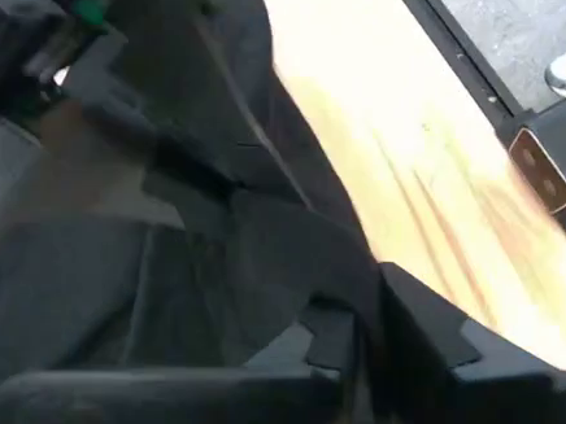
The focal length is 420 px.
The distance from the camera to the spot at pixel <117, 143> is 109 mm.
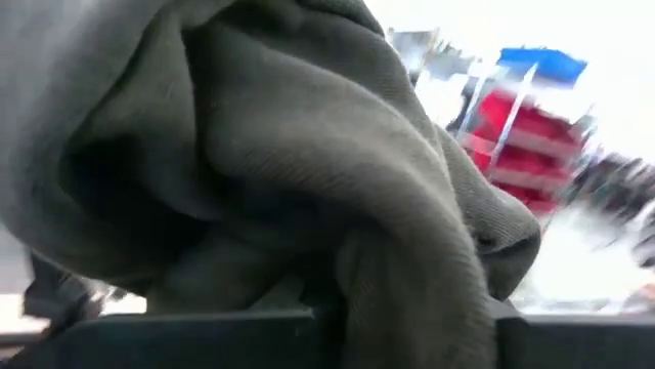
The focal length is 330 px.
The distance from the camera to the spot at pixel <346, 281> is 68 mm.
